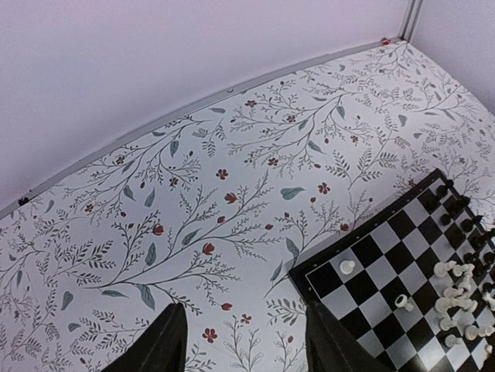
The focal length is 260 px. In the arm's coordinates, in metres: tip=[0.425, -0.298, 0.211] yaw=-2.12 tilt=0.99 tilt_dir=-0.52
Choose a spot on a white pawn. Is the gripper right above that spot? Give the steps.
White pawn: pixel (348, 265)
Going straight down, the gripper lands at: (255, 322)
Error right in the picture ≈ 0.107 m
Error up in the picture ≈ 0.057 m
Picture right, in the arm's axes = (cos(yaw), sin(yaw)) = (cos(-2.12), sin(-2.12)) = (-0.522, -0.853)
Picture up, in the arm's axes = (-sin(yaw), cos(yaw)) = (0.853, -0.522)
Move = error right * picture right + error up * picture up = 0.107 * (-0.522, -0.853) + 0.057 * (0.853, -0.522) = (-0.007, -0.121) m
Goal = tip + move = (0.425, -0.298) + (-0.007, -0.121) = (0.418, -0.419) m
Length of the move = sqrt((-0.007)^2 + (-0.121)^2) = 0.121 m
Lined up (within 0.02 m)? 0.121 >= 0.02, so no
